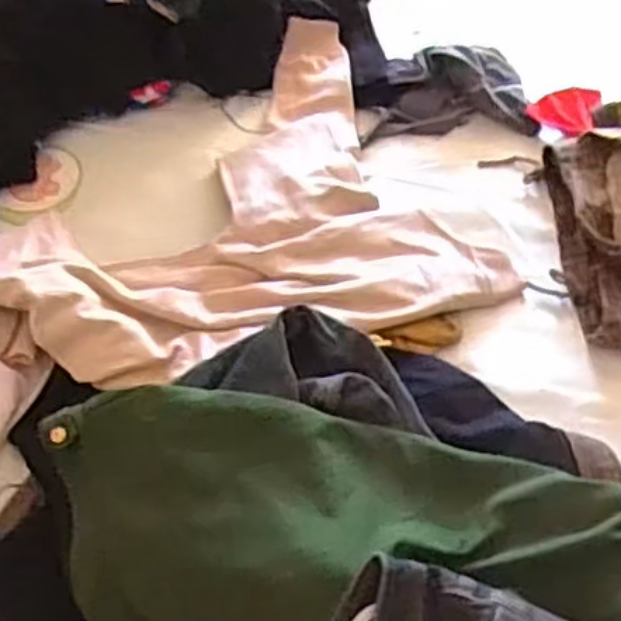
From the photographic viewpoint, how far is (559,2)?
53.94 inches

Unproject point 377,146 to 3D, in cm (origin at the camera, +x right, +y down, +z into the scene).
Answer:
(8.6, -21.0, 117.4)

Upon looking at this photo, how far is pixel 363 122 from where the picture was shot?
1213mm

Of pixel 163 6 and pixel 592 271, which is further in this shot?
pixel 163 6

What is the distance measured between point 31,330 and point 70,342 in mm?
46

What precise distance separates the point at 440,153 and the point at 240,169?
25.6 centimetres

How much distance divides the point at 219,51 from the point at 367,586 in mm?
801

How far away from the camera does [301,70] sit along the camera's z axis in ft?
4.22

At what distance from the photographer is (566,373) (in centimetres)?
95.2

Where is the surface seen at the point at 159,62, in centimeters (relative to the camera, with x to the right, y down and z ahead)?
(-21.1, -34.6, 127.2)

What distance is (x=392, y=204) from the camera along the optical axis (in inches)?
43.94

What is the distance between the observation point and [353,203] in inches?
42.34

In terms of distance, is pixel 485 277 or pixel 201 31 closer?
pixel 485 277

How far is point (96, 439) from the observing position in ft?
2.80

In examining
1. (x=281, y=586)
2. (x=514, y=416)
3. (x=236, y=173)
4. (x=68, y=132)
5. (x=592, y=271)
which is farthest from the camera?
(x=68, y=132)

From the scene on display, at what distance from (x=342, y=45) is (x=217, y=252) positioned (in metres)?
0.42

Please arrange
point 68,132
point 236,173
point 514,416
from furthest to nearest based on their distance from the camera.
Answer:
1. point 68,132
2. point 236,173
3. point 514,416

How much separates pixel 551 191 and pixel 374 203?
216mm

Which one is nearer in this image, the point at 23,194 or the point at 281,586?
the point at 281,586

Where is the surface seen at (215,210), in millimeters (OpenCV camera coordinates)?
(-119, -126, 1144)

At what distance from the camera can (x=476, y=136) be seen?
3.855 feet

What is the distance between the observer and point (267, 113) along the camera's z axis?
1251 millimetres

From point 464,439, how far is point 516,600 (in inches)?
7.94
